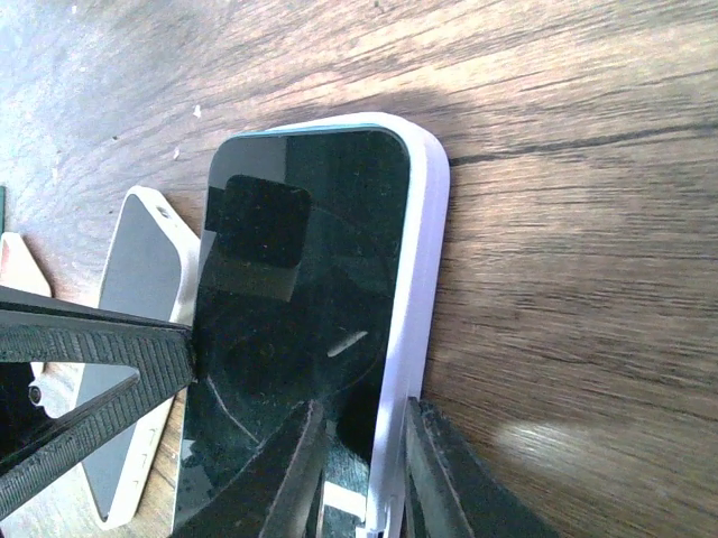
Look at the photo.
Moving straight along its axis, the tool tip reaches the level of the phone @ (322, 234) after 0.025 m.
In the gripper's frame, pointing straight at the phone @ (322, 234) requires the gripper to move up.
